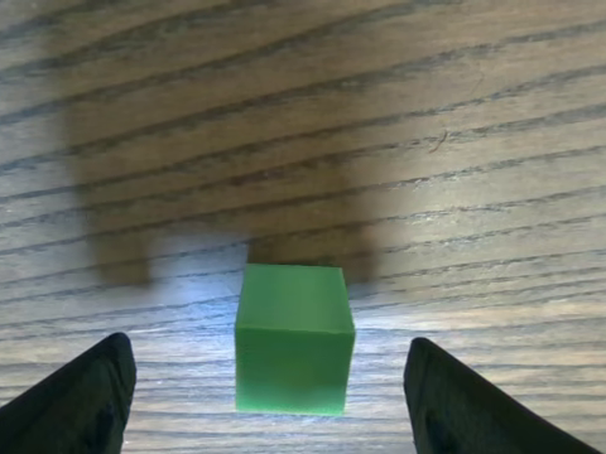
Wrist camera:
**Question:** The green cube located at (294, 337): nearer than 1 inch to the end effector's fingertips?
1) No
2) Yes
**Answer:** 2)

